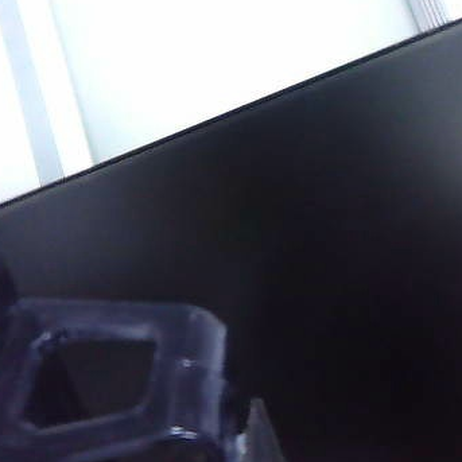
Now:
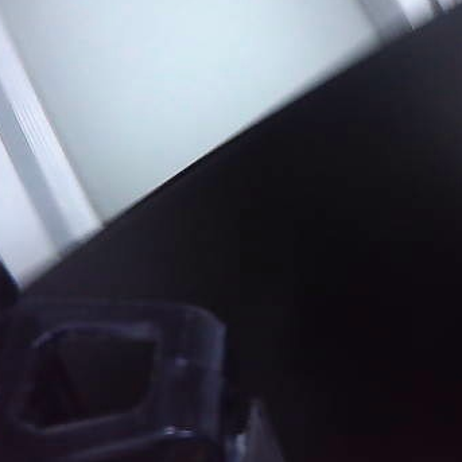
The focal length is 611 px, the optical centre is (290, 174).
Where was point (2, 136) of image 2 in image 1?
[5, 47]
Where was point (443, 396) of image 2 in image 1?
[415, 404]
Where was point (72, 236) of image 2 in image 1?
[59, 171]
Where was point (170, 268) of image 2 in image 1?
[166, 220]
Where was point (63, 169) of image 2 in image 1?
[63, 95]
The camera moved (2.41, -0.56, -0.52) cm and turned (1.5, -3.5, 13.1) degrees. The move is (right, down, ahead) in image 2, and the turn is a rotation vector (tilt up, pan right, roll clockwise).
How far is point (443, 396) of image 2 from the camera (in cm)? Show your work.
Same point in image 1: (415, 404)
Lens distortion: small
Corrected for the turn = (415, 404) rotated by (-1.5, 3.5, -13.1) degrees = (508, 387)
Disparity in x = 508 - 443 = 65 px
Pixels from centre = 508 - 290 = 218 px
Depth = (focal length × move right - pixels from centre × move ahead) / disparity = (611 × 2.41 - 218 × (-0.52)) / 65 = (1472.51 - (-113.36)) / 65 = 1585.87 / 65 = 24.4 cm
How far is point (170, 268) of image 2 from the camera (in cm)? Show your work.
Same point in image 1: (166, 220)
Lens distortion: small
Corrected for the turn = (166, 220) rotated by (-1.5, 3.5, -13.1) degrees = (219, 258)
Disparity in x = 219 - 170 = 49 px
Pixels from centre = 219 - 290 = -71 px
Depth = (focal length × move right - pixels from centre × move ahead) / disparity = (611 × 2.41 - (-71) × (-0.52)) / 49 = (1472.51 - 36.92) / 49 = 1435.59 / 49 = 29.3 cm
